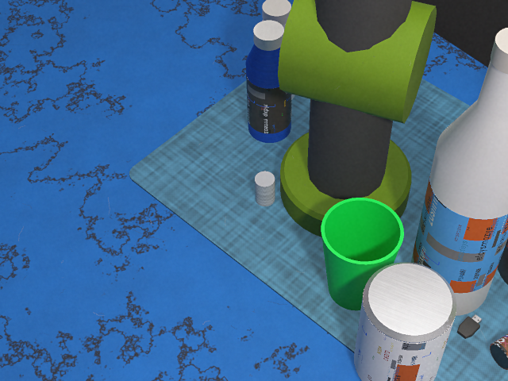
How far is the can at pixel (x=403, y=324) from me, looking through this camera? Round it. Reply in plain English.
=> The estimated depth of the can at pixel (x=403, y=324) from the camera is 66 centimeters.
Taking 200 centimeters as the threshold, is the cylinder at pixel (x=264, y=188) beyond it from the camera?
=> no
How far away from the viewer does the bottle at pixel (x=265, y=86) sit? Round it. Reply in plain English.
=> The photo places the bottle at pixel (x=265, y=86) at a depth of 86 centimeters.
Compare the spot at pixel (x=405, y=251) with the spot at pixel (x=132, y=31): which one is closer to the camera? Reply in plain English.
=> Of the spot at pixel (x=405, y=251) and the spot at pixel (x=132, y=31), the lower depth value goes to the spot at pixel (x=405, y=251).
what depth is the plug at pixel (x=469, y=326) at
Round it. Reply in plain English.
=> Looking through the camera, the plug at pixel (x=469, y=326) is about 78 centimeters away.
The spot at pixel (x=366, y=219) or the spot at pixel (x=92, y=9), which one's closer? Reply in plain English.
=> Measured from the camera, the closer of the spot at pixel (x=92, y=9) and the spot at pixel (x=366, y=219) is the spot at pixel (x=366, y=219).
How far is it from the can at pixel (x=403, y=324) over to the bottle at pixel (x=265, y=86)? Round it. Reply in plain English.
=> The direct distance between the can at pixel (x=403, y=324) and the bottle at pixel (x=265, y=86) works out to 31 centimeters.
